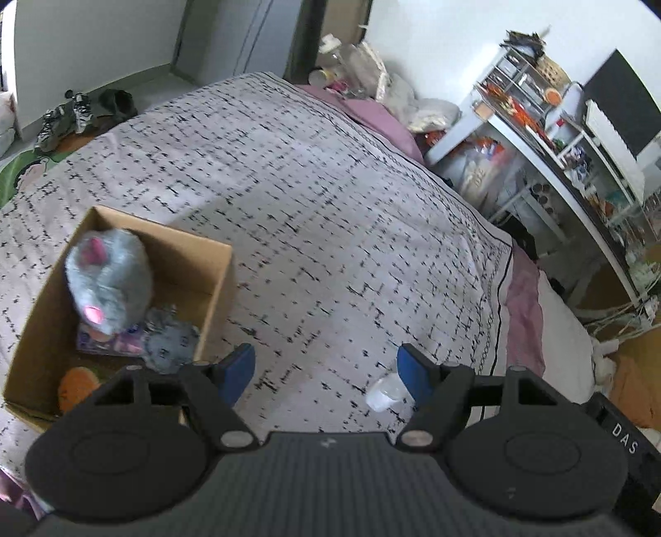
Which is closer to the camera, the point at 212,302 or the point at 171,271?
the point at 212,302

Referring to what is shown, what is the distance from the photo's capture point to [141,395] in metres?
0.071

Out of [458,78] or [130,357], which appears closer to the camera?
[130,357]

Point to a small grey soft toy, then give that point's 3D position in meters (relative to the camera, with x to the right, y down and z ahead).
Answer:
[169, 341], at (-0.141, 0.058, 0.244)

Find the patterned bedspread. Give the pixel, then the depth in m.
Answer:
(331, 207), 0.461 m

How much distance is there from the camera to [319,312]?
0.348 metres

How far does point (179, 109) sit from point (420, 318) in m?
0.526

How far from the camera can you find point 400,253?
44.9 centimetres

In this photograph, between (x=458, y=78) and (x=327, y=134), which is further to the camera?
(x=458, y=78)

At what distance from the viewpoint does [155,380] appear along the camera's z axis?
80 millimetres

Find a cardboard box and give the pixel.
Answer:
[214, 289]

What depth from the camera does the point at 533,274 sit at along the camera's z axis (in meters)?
0.617

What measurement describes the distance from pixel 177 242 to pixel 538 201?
104.3cm

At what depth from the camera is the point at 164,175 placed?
368mm

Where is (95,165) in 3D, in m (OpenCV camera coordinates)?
(-0.326, -0.155, 0.321)

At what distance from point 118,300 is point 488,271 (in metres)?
0.606

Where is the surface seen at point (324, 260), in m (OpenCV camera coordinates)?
(-0.004, -0.020, 0.390)

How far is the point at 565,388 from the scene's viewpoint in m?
0.505

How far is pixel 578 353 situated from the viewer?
1.946 feet

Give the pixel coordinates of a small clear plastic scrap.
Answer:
(384, 393)

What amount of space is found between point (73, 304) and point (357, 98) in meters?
0.794
